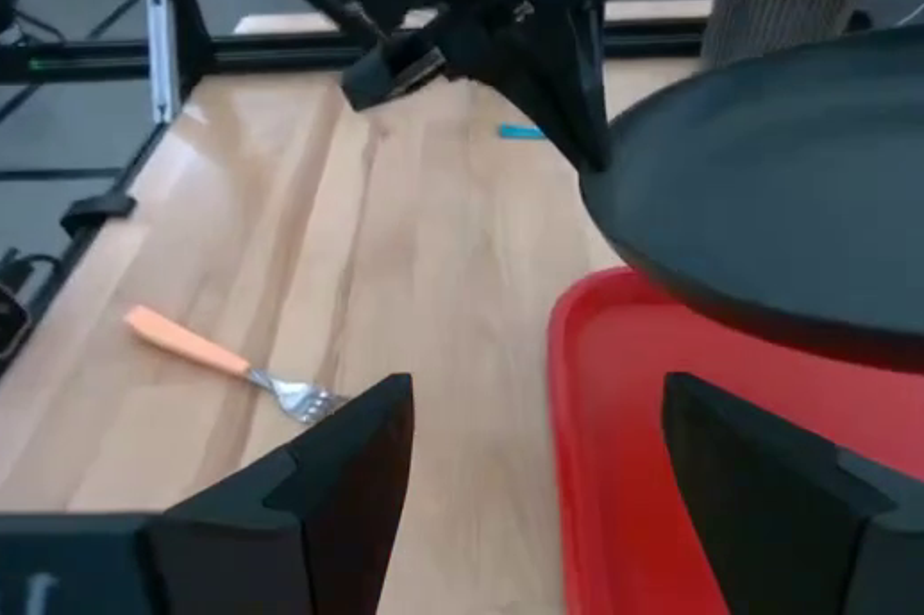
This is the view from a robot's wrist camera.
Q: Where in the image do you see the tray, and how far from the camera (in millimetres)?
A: (621, 492), 311 mm
